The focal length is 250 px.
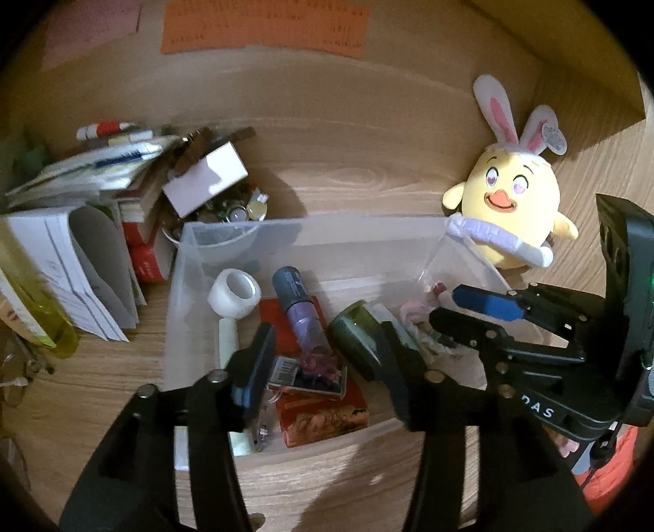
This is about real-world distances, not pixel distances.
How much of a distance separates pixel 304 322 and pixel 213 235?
0.096 m

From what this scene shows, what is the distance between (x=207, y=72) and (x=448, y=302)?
34.1 centimetres

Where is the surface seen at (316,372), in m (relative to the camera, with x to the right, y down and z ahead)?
(-0.006, 0.068, 0.149)

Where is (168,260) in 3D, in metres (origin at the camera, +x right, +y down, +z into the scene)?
(-0.157, -0.004, 0.213)

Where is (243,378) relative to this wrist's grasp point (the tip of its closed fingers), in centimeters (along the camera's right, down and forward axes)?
(-2.9, 0.5, -5.2)

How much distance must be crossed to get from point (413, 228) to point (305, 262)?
0.363 ft

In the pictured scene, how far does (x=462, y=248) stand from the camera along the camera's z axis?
23.2 cm

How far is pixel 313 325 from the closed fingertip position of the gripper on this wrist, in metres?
0.051

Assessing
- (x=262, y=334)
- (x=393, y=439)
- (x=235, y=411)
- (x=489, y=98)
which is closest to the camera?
(x=235, y=411)

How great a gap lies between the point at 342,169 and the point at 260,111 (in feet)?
0.401

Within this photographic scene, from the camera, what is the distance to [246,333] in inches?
7.59

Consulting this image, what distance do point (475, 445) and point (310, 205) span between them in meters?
0.324

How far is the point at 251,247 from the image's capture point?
0.199 meters

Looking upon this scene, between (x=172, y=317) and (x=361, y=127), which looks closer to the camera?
(x=172, y=317)

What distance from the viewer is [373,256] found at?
0.247 metres

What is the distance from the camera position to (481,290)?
16.3 centimetres

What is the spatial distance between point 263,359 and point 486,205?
32.1cm

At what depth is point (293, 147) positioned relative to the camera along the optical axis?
25.9 cm

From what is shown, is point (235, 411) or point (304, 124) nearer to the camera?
point (235, 411)

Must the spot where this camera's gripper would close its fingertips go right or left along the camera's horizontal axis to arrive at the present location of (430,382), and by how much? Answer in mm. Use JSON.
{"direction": "right", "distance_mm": 35}

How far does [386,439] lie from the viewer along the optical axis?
15.0 cm

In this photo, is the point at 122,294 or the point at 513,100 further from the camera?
the point at 513,100

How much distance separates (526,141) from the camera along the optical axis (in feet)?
0.801

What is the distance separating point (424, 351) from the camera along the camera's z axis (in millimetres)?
197

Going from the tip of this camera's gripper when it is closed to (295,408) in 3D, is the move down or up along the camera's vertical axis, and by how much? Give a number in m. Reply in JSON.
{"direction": "down", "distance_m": 0.052}

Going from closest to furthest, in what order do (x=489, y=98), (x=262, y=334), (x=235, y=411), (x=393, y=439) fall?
(x=235, y=411) → (x=262, y=334) → (x=393, y=439) → (x=489, y=98)

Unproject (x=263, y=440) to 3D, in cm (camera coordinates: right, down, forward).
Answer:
(-4.3, 11.9, 13.7)
